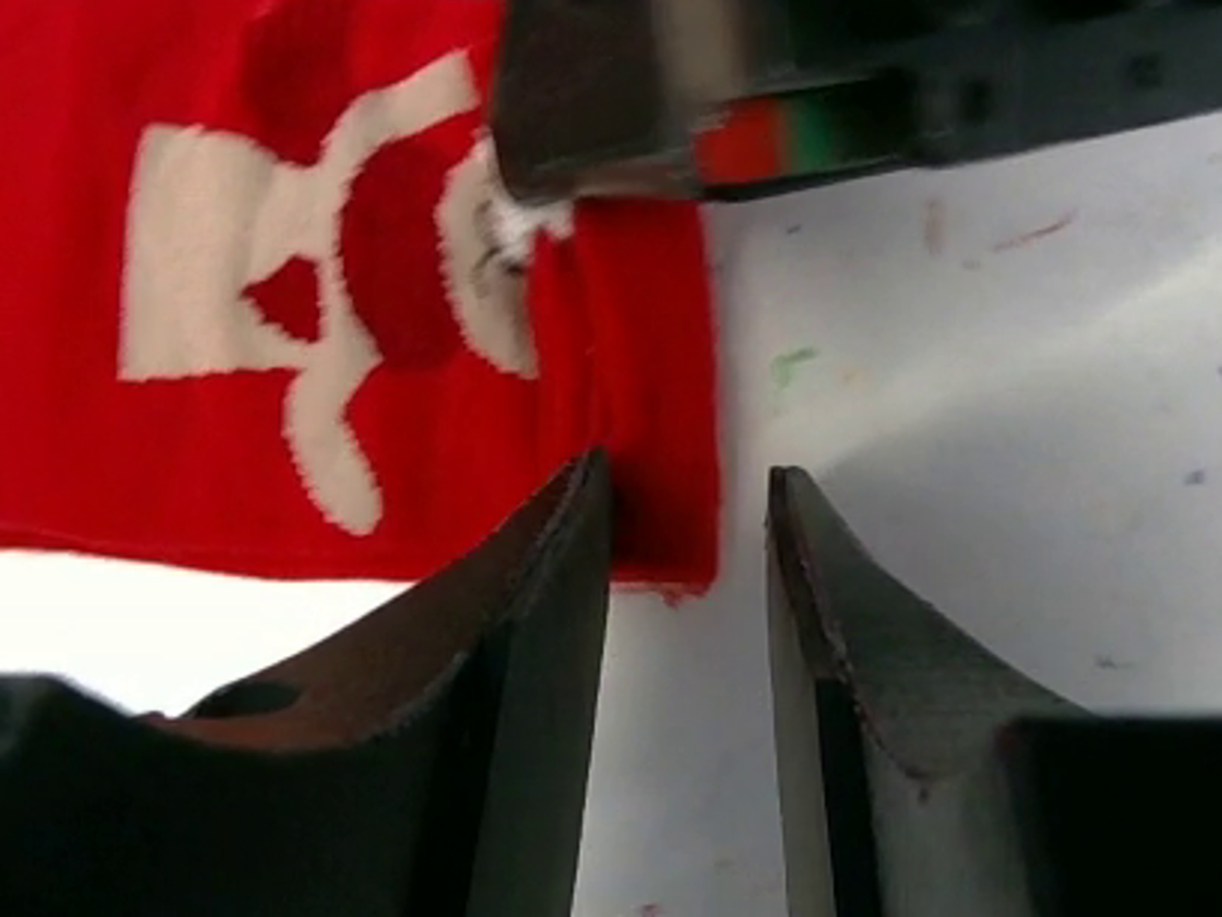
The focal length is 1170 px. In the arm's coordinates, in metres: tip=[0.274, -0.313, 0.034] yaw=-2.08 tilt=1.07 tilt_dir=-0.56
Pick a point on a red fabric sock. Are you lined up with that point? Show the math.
Red fabric sock: at (162, 282)
Going straight down, the gripper lands at: (680, 497)
Error right in the image ≈ -0.073 m
Error up in the image ≈ 0.028 m
Image right, in the arm's axes = (cos(yaw), sin(yaw)) = (cos(-2.08), sin(-2.08)) = (-0.487, -0.873)
Image up, in the arm's axes = (-sin(yaw), cos(yaw)) = (0.873, -0.487)
Move = error right × image right + error up × image up = -0.073 × (-0.487, -0.873) + 0.028 × (0.873, -0.487) = (0.060, 0.050) m
Target = tip + move = (0.274, -0.313) + (0.060, 0.050) = (0.334, -0.263) m
Length of the move = √(0.060² + 0.050²) = 0.078 m
Lined up (within 0.02 m)? 0.078 ≥ 0.02, so no
